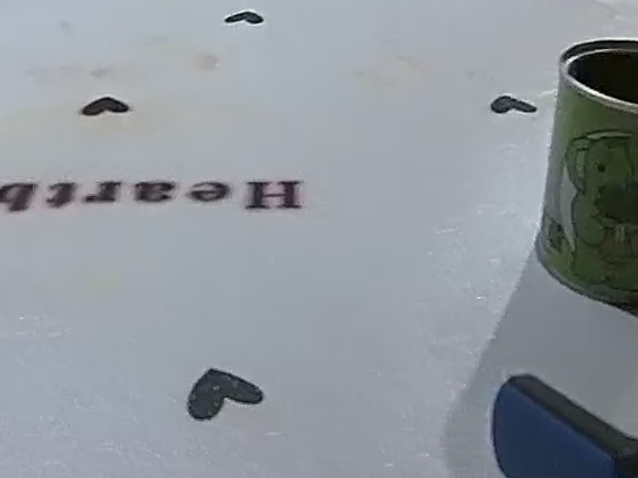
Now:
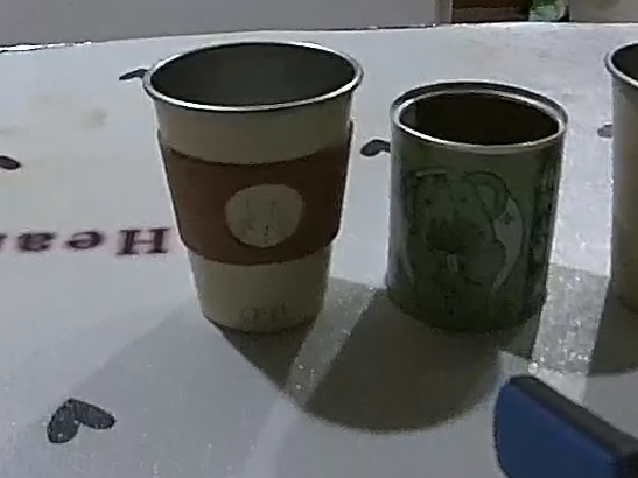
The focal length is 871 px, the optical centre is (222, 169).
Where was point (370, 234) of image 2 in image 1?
[515, 199]
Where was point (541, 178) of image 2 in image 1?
out of view
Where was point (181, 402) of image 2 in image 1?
[335, 376]
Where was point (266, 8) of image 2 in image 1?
out of view
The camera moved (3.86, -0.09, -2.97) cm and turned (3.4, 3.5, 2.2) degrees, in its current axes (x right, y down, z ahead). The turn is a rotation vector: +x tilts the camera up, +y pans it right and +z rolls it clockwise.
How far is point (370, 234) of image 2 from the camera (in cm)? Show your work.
Match in image 1: (515, 199)
Lens distortion: too large to triangulate
Estimated depth ≈ 41.6 cm
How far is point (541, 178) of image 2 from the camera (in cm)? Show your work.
Match in image 1: out of view, so can't triangulate
Estimated depth ≈ 31.6 cm
